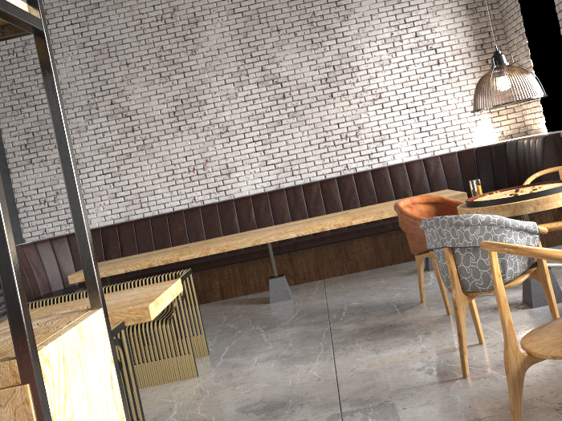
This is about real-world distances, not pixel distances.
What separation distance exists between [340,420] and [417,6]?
22.1 feet

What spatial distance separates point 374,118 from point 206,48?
2.41 meters

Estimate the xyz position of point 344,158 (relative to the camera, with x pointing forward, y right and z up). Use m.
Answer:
(9.35, 0.83, 0.69)

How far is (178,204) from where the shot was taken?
373 inches

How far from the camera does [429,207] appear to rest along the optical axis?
19.9ft

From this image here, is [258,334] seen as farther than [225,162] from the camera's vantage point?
No

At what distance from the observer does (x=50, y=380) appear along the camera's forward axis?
5.81 feet

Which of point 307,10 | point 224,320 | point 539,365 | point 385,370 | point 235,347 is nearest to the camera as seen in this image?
point 539,365

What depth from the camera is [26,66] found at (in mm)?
9445

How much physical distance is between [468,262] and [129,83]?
6504 millimetres

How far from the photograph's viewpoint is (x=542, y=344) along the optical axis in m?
2.88

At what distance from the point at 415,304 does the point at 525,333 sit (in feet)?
5.09

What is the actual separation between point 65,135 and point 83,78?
7609 millimetres

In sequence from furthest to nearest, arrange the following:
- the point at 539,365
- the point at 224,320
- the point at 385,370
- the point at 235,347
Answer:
1. the point at 224,320
2. the point at 235,347
3. the point at 385,370
4. the point at 539,365

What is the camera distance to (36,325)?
2.18 m

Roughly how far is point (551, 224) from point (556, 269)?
33.4 inches

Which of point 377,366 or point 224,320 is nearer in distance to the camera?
point 377,366

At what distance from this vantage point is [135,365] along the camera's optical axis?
17.4 feet

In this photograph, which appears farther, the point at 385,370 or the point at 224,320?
the point at 224,320

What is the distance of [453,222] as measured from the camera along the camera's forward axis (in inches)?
157

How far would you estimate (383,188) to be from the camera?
29.0ft

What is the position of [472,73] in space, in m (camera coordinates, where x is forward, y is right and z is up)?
(9.22, 2.50, 1.79)

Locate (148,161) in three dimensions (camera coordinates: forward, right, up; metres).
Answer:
(9.45, -1.77, 0.65)
